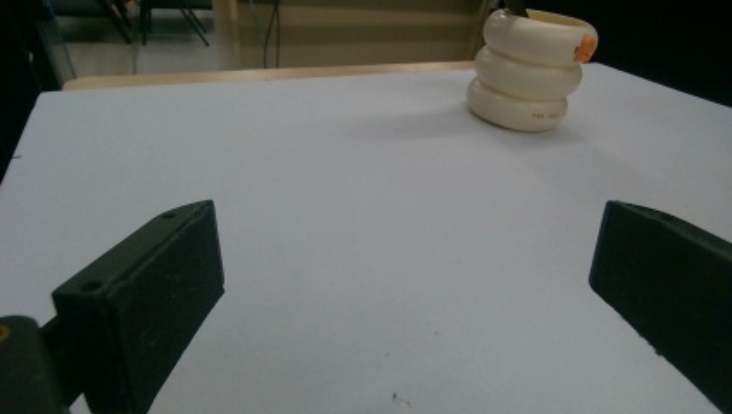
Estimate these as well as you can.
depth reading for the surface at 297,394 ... 14.5 cm
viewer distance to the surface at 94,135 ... 28.7 cm
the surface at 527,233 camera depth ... 24.5 cm
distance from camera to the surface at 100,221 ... 21.0 cm
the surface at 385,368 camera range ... 15.7 cm
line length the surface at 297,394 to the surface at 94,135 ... 26.5 cm
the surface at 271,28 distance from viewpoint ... 146.0 cm
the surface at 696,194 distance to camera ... 31.6 cm
